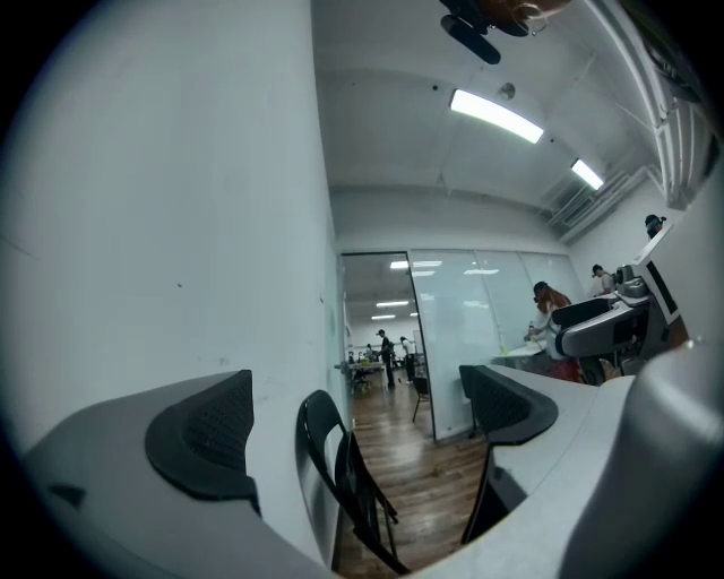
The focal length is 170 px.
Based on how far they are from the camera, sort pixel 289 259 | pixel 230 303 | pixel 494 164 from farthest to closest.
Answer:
pixel 494 164 > pixel 289 259 > pixel 230 303

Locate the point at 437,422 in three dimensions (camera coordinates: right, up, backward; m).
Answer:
(0.784, -1.498, -1.537)

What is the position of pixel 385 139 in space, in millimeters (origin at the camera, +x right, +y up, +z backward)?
(231, 1877, -1745)

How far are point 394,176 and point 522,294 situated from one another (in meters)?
2.72

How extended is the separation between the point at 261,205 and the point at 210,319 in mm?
287

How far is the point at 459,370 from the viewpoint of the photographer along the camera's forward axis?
165.8 centimetres

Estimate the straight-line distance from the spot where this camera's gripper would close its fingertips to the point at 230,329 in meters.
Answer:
0.26

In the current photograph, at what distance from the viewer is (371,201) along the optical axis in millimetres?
2587

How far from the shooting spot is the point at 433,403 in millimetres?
1624

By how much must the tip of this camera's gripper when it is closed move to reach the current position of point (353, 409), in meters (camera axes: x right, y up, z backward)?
(-0.259, -2.251, -2.720)

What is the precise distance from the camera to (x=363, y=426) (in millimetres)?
2062

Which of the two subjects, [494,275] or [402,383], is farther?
[402,383]

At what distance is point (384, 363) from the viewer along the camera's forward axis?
14.803ft

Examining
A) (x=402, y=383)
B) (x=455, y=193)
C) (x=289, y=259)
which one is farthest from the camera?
(x=402, y=383)

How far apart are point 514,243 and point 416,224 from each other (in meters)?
1.93

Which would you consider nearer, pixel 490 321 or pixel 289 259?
pixel 289 259

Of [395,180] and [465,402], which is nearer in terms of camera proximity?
[465,402]

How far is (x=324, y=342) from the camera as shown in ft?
3.31

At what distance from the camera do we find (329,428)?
0.60 meters

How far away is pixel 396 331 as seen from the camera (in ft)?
17.36

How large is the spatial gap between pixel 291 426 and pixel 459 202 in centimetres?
362.2

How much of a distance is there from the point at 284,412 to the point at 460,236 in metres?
2.92

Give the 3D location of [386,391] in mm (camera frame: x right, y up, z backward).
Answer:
(506, -2693, -4027)

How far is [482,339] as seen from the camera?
1.90 m

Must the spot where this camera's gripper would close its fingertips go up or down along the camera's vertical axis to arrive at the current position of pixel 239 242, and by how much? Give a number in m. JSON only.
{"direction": "up", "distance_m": 0.138}

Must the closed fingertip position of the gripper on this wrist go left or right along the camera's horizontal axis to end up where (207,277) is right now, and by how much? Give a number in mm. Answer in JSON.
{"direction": "left", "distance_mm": 232}

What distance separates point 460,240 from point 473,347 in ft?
5.24
